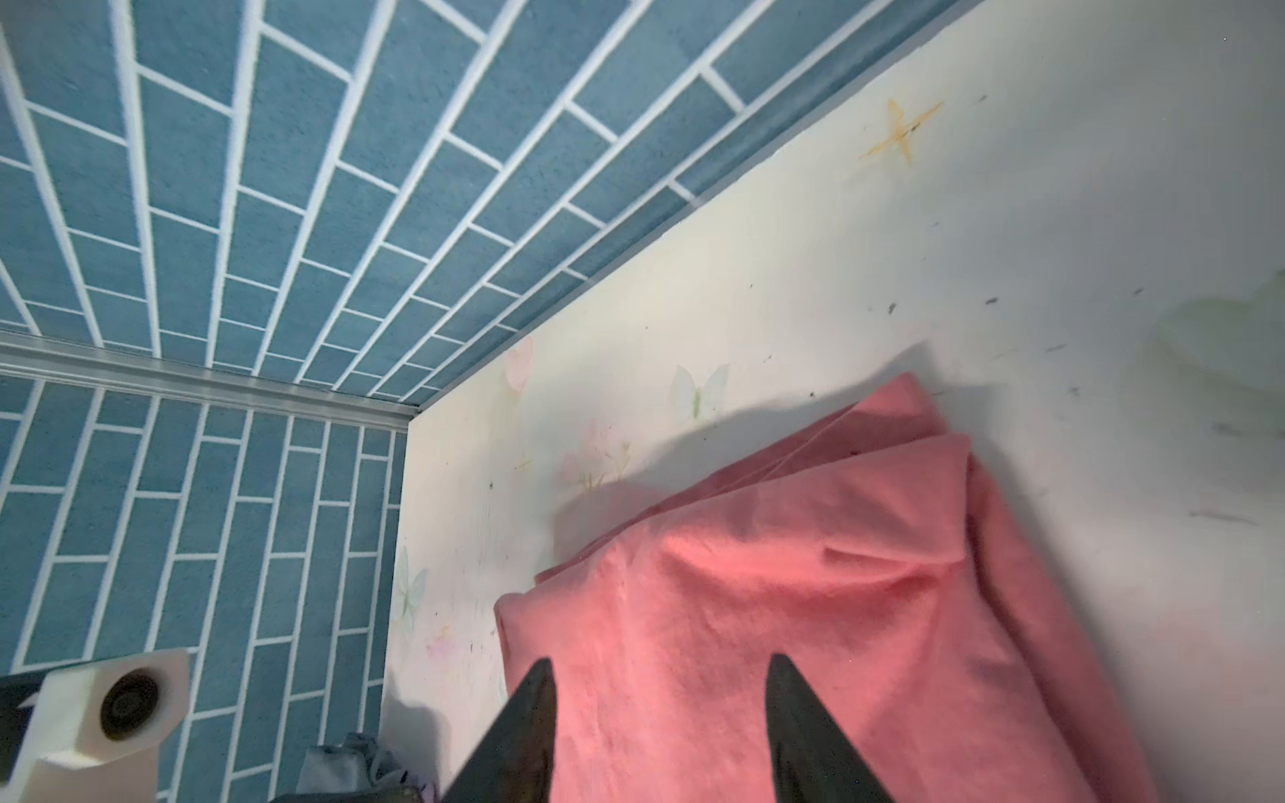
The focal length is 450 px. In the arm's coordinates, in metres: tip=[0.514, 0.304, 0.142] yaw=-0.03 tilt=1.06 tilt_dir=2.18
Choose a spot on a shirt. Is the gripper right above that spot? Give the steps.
Shirt: at (800, 626)
Spot straight below the gripper: (827, 636)
Offset right in the image ≈ -0.009 m
Offset up in the image ≈ 0.003 m
Image right, in the arm's axes = (cos(yaw), sin(yaw)) = (cos(-0.03), sin(-0.03)) = (1.000, -0.030)
Image up, in the arm's axes = (-sin(yaw), cos(yaw)) = (0.030, 1.000)
Move = offset right * image right + offset up * image up = -0.009 * (1.000, -0.030) + 0.003 * (0.030, 1.000) = (-0.009, 0.003) m
Goal = tip + move = (0.514, 0.304) + (-0.009, 0.003) = (0.505, 0.307) m
Distance to move = sqrt((-0.009)^2 + 0.003^2) = 0.009 m
Lined up (within 0.02 m)? 0.009 < 0.02, so yes
